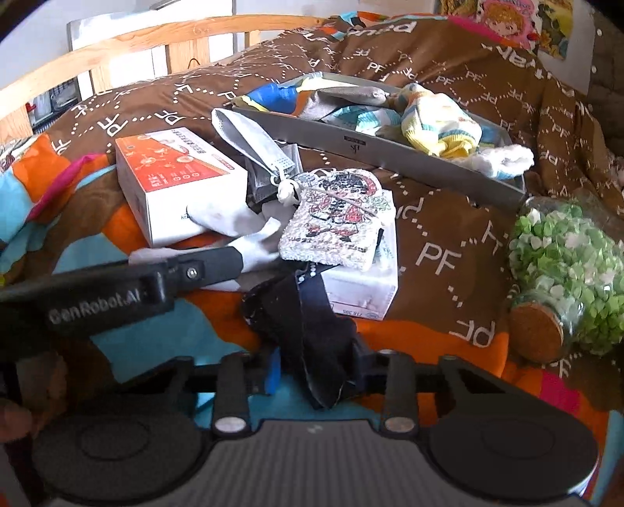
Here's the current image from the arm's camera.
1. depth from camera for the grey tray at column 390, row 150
Looks like 26.7 cm.
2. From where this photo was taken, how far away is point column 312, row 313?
I'd say 14.7 cm.
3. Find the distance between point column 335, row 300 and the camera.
Depth: 17.4 cm.
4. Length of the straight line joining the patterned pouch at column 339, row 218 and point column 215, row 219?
They're about 8.0 cm apart.
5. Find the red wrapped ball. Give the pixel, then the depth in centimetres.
I can't answer that: there isn't a red wrapped ball in the photo.
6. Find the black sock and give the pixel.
column 308, row 332
